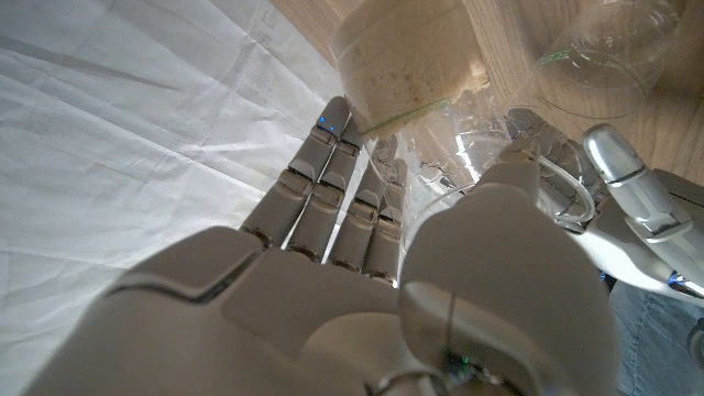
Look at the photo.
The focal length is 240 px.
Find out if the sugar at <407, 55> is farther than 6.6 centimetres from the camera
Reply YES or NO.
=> YES
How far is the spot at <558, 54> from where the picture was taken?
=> Approximately 23.3 centimetres
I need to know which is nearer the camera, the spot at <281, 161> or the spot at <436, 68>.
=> The spot at <436, 68>
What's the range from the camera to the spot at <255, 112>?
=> Approximately 50.8 centimetres
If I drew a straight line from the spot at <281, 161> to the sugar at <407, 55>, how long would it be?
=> Approximately 52.2 centimetres
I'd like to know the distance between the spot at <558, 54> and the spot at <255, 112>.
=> Approximately 48.9 centimetres
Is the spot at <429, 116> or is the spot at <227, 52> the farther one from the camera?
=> The spot at <227, 52>
